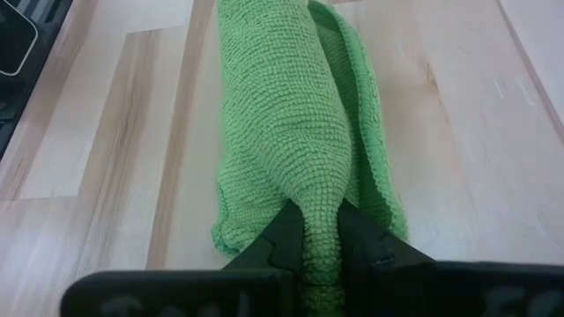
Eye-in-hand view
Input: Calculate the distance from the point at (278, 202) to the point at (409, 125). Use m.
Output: 0.086 m.
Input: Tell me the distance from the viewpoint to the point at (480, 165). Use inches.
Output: 5.4 in.
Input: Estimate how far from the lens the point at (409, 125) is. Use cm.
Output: 15.0 cm.
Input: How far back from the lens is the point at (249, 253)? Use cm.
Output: 6.5 cm.
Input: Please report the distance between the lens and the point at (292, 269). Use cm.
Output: 6.1 cm.
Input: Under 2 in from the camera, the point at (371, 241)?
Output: No.
